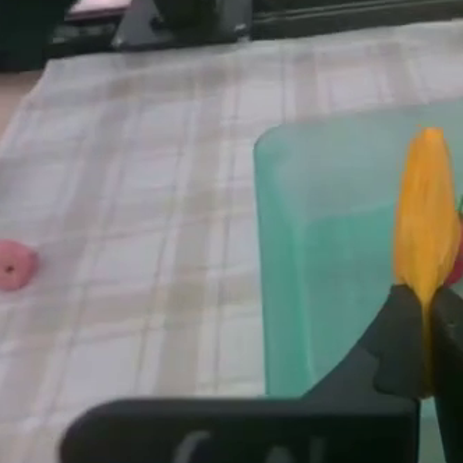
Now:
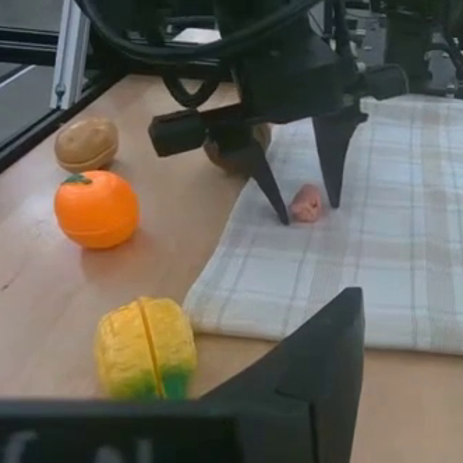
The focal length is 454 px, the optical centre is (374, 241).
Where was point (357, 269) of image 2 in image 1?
[70, 350]
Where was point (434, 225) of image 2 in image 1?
[191, 247]
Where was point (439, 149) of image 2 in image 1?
[221, 124]
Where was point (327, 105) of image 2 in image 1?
moved
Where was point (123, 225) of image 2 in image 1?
out of view
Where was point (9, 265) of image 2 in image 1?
out of view
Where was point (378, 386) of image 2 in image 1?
out of view
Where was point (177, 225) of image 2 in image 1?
out of view
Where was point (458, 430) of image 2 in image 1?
out of view
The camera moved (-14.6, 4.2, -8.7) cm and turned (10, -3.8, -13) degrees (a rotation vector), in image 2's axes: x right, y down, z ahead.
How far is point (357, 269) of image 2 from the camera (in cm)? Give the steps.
Match in image 1: (70, 350)
Lens distortion: small
Without the rotation = (70, 350) rotated by (-10, 3.8, 13) degrees = (74, 361)
Disparity in x = 74 - 357 = -283 px
Pixels from centre = 74 - 374 = -300 px
Depth = (focal length * move right - pixels from centre * move ahead) / disparity = (454 * (-14.6) - (-300) * (-8.7)) / (-283) = (-6628.4 - 2610) / (-283) = -9238.4 / (-283) = 32.6 cm
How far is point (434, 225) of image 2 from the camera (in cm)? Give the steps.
Match in image 1: (191, 247)
Lens distortion: small
Without the rotation = (191, 247) rotated by (-10, 3.8, 13) degrees = (218, 288)
Disparity in x = 218 - 434 = -216 px
Pixels from centre = 218 - 374 = -156 px
Depth = (focal length * move right - pixels from centre * move ahead) / disparity = (454 * (-14.6) - (-156) * (-8.7)) / (-216) = (-6628.4 - 1357.2) / (-216) = -7985.6 / (-216) = 37.0 cm
